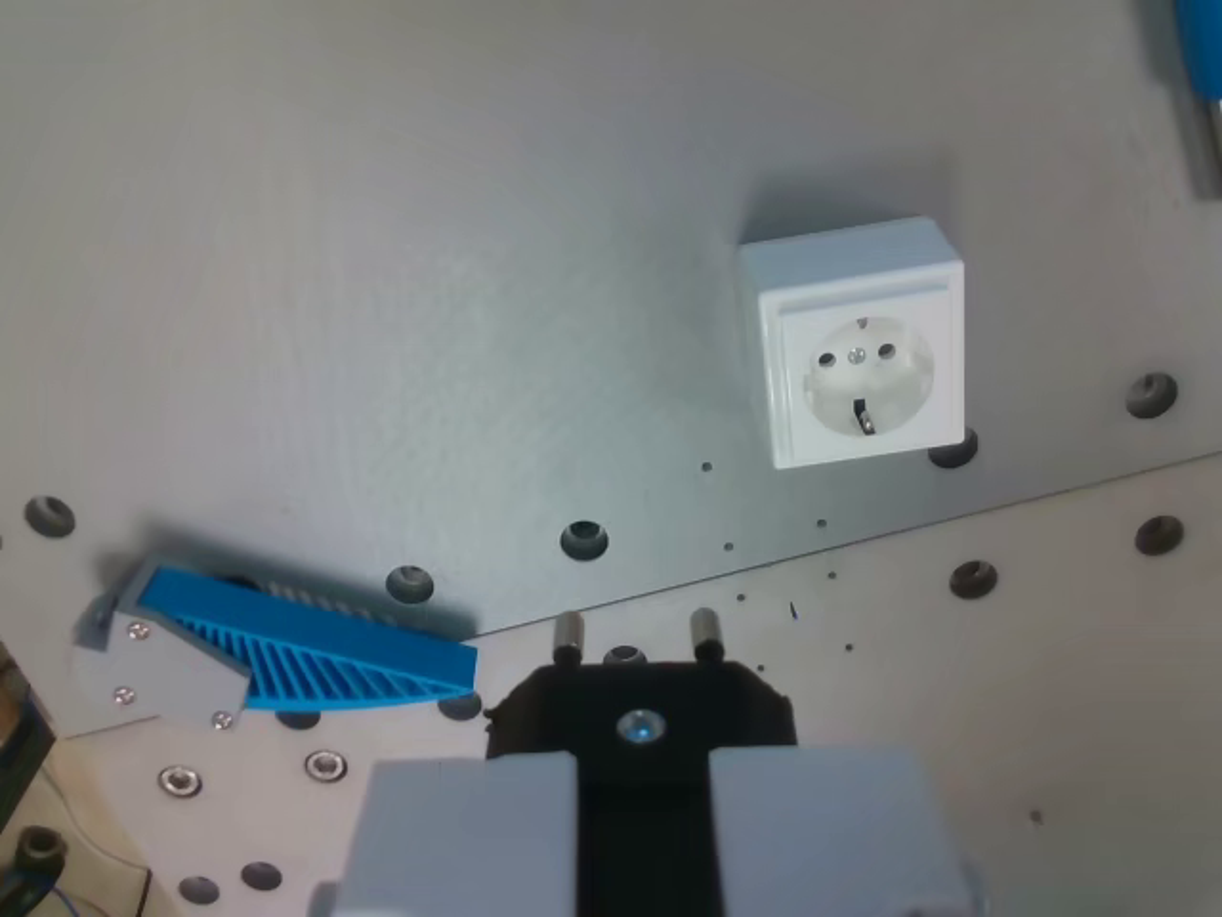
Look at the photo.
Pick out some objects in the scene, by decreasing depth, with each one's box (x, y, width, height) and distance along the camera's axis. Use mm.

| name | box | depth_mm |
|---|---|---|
| blue ribbed plastic part | [137, 565, 340, 148] | 415 |
| white power socket | [741, 218, 223, 250] | 366 |

